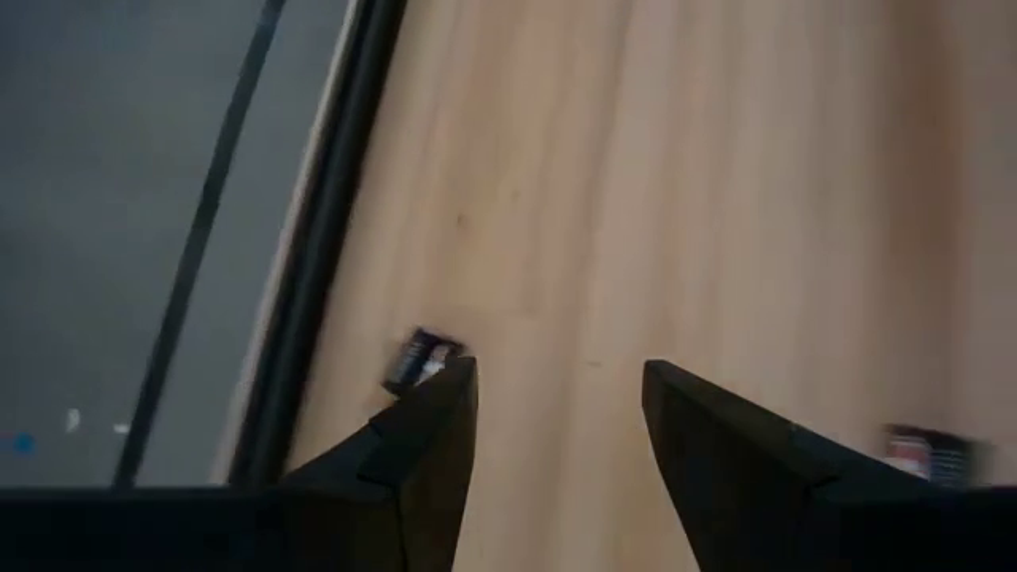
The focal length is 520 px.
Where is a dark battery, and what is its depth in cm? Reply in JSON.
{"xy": [429, 348], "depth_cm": 23.9}
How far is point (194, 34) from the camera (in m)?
1.62
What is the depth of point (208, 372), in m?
1.30
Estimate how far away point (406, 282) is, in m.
0.26
